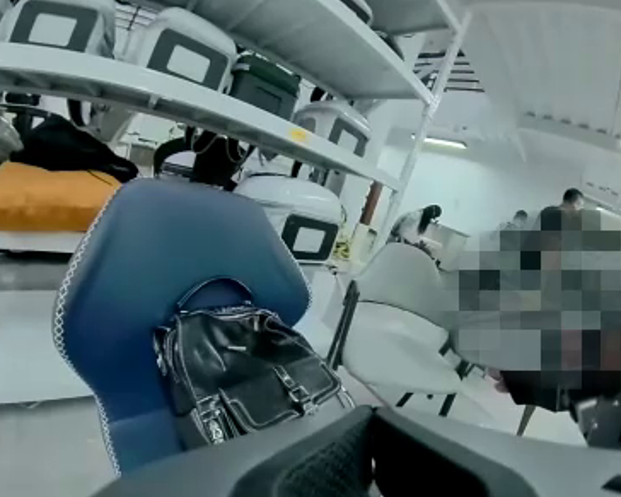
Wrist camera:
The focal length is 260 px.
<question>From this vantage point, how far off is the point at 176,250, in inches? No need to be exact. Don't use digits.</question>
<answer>Seventeen inches</answer>
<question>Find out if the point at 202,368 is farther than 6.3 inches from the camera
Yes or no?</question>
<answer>Yes</answer>
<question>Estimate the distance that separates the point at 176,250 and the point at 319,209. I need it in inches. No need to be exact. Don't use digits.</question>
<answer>Twenty inches</answer>
